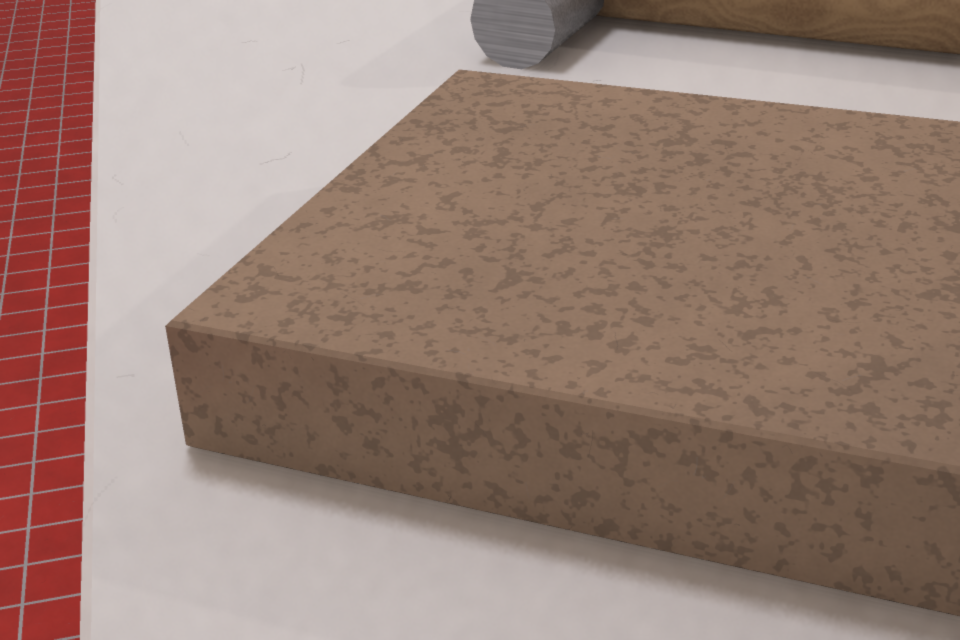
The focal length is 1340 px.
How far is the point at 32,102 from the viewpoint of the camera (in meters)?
2.187

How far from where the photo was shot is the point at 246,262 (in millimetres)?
239

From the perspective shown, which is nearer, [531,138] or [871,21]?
[531,138]

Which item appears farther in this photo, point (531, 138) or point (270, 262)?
point (531, 138)

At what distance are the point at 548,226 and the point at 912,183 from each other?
0.072 meters

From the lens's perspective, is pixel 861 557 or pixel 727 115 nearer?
pixel 861 557

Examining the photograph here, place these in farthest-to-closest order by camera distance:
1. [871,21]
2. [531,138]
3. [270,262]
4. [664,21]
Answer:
[664,21]
[871,21]
[531,138]
[270,262]

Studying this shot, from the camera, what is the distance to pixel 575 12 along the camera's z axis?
0.398m

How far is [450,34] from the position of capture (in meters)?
0.426

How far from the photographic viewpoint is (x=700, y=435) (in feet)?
0.632

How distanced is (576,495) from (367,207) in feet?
0.259

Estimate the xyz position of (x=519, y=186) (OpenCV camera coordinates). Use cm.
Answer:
(0.8, -2.6, 26.3)

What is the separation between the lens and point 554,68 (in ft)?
1.299

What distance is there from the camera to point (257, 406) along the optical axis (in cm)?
22.3

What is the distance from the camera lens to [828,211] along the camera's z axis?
0.817ft

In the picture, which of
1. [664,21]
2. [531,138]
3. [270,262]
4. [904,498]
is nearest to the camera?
[904,498]

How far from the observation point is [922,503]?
0.185 metres

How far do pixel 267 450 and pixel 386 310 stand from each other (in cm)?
3.2

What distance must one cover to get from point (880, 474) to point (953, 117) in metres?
0.197

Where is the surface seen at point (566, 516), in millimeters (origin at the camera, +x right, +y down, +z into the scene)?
(14, 31, 210)

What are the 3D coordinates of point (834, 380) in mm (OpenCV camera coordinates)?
(53, 9, 200)

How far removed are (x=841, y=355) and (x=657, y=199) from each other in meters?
0.062

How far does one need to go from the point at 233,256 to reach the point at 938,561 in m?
0.169
